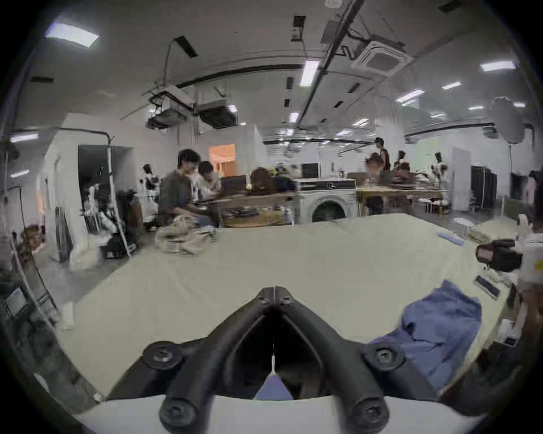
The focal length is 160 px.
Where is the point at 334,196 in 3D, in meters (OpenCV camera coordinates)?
(0.609, -0.200, 1.466)

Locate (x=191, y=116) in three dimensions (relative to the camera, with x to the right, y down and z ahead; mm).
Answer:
(-3076, -3885, 4888)

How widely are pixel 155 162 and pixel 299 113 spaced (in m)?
6.101

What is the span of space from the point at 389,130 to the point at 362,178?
5618 millimetres

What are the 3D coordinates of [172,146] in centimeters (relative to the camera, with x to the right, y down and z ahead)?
(-375.8, -267.5, 496.2)

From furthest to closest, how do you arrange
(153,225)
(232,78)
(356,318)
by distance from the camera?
(232,78)
(153,225)
(356,318)

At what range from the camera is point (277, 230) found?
1.022m

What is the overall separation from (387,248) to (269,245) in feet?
1.882

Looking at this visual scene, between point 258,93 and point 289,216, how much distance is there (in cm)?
715.6

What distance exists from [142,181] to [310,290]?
3.788 m

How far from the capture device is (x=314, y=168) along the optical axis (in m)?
7.674

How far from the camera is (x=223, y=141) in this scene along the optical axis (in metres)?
5.789

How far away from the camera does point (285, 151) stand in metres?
7.691

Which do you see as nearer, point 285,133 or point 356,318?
point 356,318

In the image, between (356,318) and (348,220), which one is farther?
(348,220)

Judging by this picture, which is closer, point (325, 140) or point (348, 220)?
point (348, 220)

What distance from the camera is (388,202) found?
2.110 meters

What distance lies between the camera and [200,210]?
1.707 metres

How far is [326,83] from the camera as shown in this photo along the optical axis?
5265mm

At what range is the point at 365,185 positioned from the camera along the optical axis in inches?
71.98

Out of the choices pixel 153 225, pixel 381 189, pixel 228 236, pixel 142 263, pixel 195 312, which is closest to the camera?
pixel 195 312

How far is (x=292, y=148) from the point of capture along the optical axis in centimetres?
768.4

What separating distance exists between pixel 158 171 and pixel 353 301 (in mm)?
5855
